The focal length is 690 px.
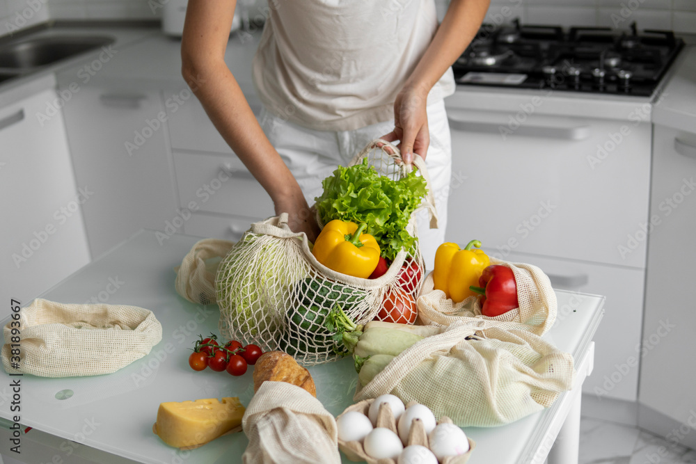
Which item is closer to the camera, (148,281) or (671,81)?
(148,281)

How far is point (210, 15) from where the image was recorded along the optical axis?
1016 mm

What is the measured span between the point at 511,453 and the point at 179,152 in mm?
1601

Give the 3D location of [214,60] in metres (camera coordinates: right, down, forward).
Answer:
(-0.20, -0.26, 1.04)

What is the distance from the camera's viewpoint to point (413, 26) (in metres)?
1.30

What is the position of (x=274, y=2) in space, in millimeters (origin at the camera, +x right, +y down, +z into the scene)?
(-129, -404, 1214)

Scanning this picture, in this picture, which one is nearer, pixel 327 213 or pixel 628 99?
pixel 327 213

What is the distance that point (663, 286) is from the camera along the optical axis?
1.65m

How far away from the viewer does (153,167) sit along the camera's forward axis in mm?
2154

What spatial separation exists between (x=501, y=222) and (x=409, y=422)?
1175 mm

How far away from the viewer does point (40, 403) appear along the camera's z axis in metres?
0.84

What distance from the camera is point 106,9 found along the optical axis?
2.57 m

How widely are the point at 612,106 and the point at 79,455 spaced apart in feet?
4.29

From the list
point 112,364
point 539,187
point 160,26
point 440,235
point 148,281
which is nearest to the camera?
point 112,364

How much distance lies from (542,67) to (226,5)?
0.99m

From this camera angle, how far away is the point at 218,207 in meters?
2.12

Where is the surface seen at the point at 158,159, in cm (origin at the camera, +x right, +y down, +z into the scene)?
(-59, -22, 213)

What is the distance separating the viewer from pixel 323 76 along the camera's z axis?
127 cm

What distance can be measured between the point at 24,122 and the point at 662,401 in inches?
75.8

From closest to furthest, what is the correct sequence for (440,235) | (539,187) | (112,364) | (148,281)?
(112,364)
(148,281)
(440,235)
(539,187)

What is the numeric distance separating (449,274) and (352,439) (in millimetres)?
339

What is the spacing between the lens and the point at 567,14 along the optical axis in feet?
6.72

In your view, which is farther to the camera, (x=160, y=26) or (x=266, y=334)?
(x=160, y=26)
